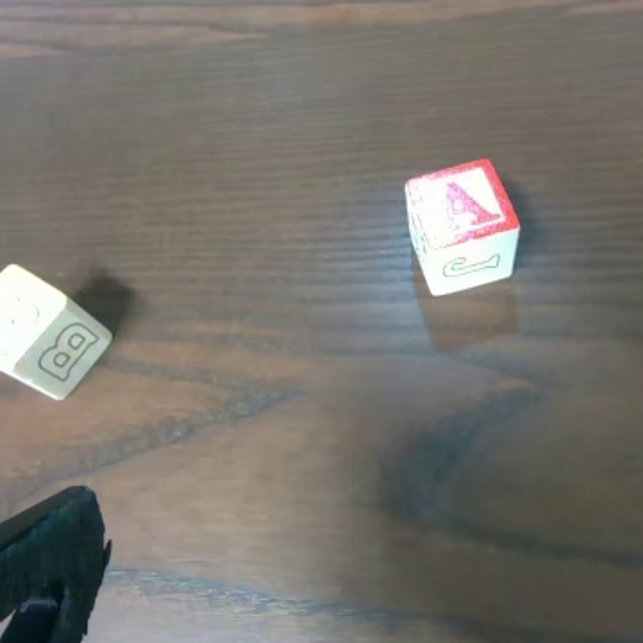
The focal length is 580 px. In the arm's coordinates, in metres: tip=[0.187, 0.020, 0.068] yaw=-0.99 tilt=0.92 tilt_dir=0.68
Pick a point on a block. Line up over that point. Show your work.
Block: at (20, 327)
Where the gripper would land: (408, 572)
Offset right in the image ≈ -0.120 m
Offset up in the image ≈ 0.068 m
Image right, in the arm's axes = (cos(yaw), sin(yaw)) = (cos(-0.99), sin(-0.99)) = (0.549, -0.836)
Image up, in the arm's axes = (-sin(yaw), cos(yaw)) = (0.836, 0.549)
Move = offset right × image right + offset up × image up = -0.120 × (0.549, -0.836) + 0.068 × (0.836, 0.549) = (-0.009, 0.138) m
Target = tip + move = (0.187, 0.020) + (-0.009, 0.138) = (0.178, 0.158) m
Length of the move = √((-0.009)² + 0.138²) = 0.138 m
Lined up to begin with (within 0.02 m)? 0.138 ≥ 0.02, so no
